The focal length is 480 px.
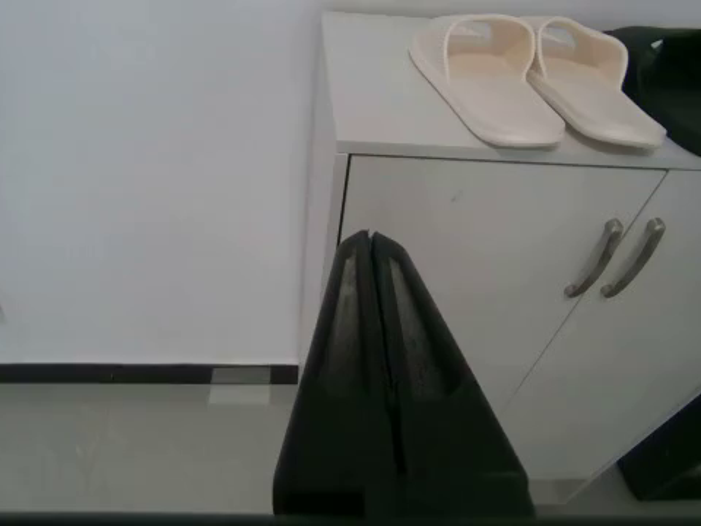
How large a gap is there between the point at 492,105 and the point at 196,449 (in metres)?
0.71

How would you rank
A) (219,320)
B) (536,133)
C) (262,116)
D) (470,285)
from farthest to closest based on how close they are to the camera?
(219,320), (262,116), (470,285), (536,133)

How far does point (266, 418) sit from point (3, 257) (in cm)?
46.7

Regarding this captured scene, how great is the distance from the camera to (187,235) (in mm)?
614

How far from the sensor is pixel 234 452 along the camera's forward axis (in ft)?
2.55

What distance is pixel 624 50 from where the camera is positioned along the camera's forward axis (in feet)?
1.15

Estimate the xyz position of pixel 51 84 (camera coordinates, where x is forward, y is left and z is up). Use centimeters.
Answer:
(47.2, 30.3, 18.2)

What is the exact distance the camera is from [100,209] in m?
0.57

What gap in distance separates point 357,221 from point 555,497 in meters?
0.71

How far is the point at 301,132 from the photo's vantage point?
52.6cm

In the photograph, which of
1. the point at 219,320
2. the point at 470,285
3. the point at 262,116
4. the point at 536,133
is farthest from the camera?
the point at 219,320

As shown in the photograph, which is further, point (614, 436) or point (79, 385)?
point (79, 385)

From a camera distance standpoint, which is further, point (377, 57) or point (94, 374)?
point (94, 374)

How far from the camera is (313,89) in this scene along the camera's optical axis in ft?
1.63

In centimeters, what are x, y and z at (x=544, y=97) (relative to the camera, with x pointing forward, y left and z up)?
(33.3, -13.2, 11.4)

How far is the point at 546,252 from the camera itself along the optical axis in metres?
0.36

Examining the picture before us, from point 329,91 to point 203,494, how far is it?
0.66m

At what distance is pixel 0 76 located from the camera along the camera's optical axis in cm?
46.2

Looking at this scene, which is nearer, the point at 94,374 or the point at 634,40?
the point at 634,40

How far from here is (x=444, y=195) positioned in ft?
1.01

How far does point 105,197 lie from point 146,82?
6.29 inches

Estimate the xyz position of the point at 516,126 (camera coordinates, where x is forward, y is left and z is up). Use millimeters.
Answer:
(288, -98, 81)

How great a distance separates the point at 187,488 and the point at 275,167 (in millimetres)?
524
